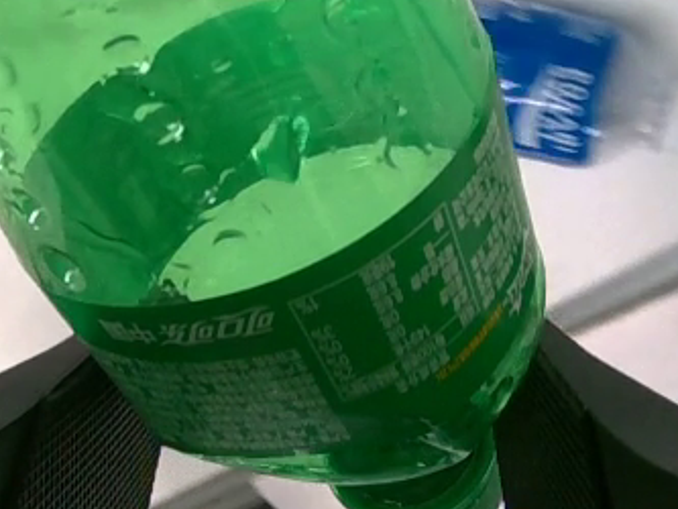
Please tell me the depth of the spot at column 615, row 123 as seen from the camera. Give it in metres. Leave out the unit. 0.364
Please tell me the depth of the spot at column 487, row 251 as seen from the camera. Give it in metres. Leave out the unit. 0.089
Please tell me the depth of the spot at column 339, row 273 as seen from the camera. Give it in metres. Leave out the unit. 0.077
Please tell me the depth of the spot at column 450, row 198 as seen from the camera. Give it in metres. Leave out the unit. 0.082
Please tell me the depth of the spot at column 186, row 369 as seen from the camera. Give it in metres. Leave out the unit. 0.085
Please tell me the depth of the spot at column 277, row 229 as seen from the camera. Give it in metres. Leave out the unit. 0.076
